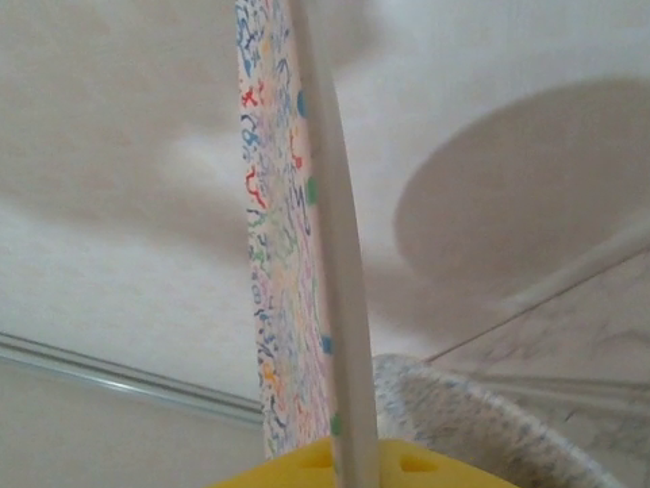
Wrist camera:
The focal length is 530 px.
**If you measured from the camera, would point (196, 461) or point (372, 103) be closer? Answer in a sentence.**
Point (372, 103) is closest.

**depth from camera for point (389, 166)
Tell me briefly.**
Somewhere near 0.439 m.

**distance from camera to point (331, 469)? Answer in a sentence.**
Point (331, 469) sits about 0.076 m away.

**Estimate the distance that separates point (331, 469) and point (110, 264). Tell me briefly.**
0.581 m or so.

**Tell me the distance between the camera and point (54, 110). Answer in a sentence.**
Its depth is about 0.419 m.

